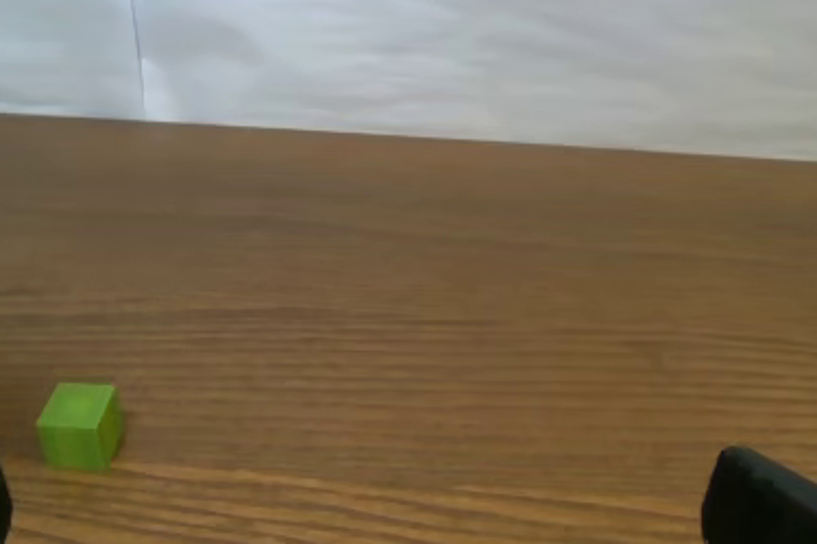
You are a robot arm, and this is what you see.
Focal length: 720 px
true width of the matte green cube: 36 mm.
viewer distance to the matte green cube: 305 mm.
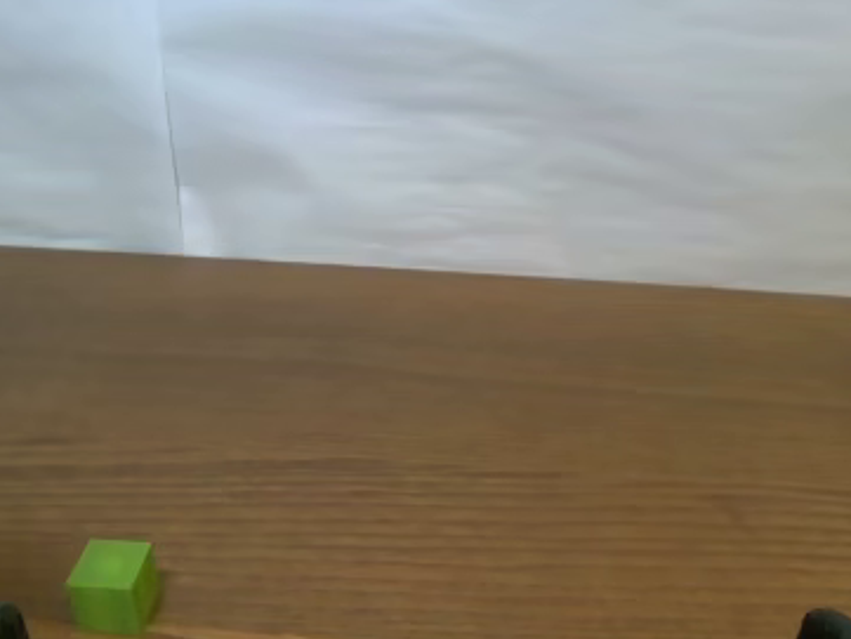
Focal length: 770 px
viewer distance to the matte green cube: 302 mm.
